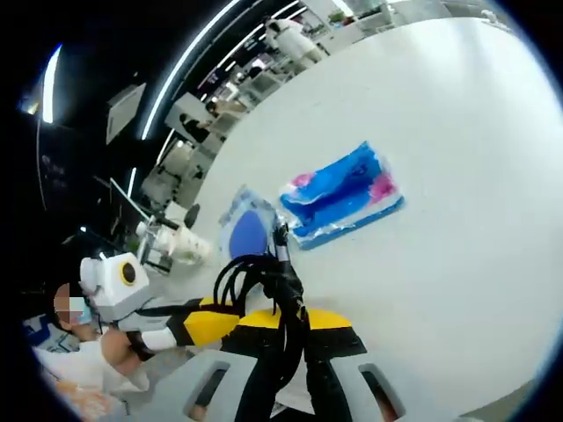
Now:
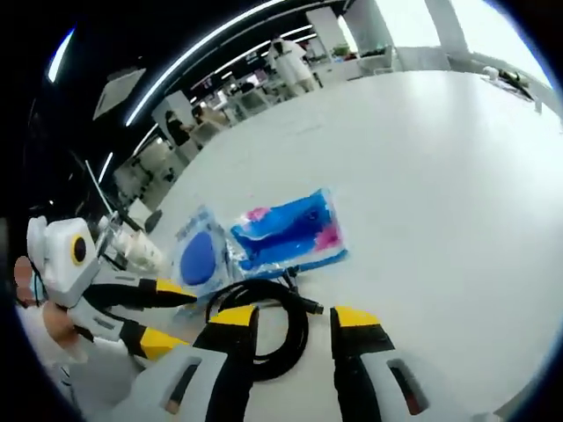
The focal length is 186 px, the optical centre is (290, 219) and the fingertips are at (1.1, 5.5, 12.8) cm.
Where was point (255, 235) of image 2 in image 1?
[306, 199]
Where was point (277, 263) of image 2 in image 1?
[334, 223]
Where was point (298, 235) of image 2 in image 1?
[351, 191]
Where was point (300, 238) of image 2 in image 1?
[353, 194]
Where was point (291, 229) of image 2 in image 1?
[342, 186]
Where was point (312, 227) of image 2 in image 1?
[363, 180]
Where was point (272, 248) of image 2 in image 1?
[325, 209]
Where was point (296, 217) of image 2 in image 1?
[345, 174]
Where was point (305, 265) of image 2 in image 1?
[364, 220]
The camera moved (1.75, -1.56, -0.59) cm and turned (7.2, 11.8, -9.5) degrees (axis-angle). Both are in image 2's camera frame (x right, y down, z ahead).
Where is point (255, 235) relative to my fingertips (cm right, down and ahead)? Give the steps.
Match in image 1: (306, 199)
Lens distortion: small
Without the rotation = (306, 199) rotated by (-7.2, -11.8, 9.5) degrees = (269, 222)
Disparity in x = 269 - 255 = 14 px
Pixels from centre = 269 - 290 = -21 px
Depth = (focal length * move right - pixels from centre * move ahead) / disparity = (186 * 1.75 - (-21) * (-0.59)) / 14 = (325.5 - 12.39) / 14 = 313.11 / 14 = 22.4 cm
Right of the camera = (x - centre x) * depth / focal length = (255 - 290) * 22.4 / 186 = -4.2 cm
Down from the camera = (y - centre y) * depth / focal length = (235 - 219) * 22.4 / 186 = 1.9 cm
From the fingertips = (right, down, depth) - fingertips = (-4.2, 1.9, 22.4) - (1.1, 5.5, 12.8) = (-5.3, -3.6, 9.6) cm
Is that point where the fingertips would close? no
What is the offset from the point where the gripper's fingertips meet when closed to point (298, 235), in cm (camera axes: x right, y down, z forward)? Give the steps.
Match in image 1: (351, 191)
Lens distortion: too large to triangulate
Depth ~ 21.3 cm
Right of the camera = (x - centre x) * depth / focal length = (298 - 290) * 21.3 / 186 = 0.9 cm
Down from the camera = (y - centre y) * depth / focal length = (235 - 219) * 21.3 / 186 = 1.8 cm
From the fingertips = (right, down, depth) - fingertips = (0.9, 1.8, 21.3) - (1.1, 5.5, 12.8) = (-0.2, -3.7, 8.5) cm
Is that point where the fingertips would close? no
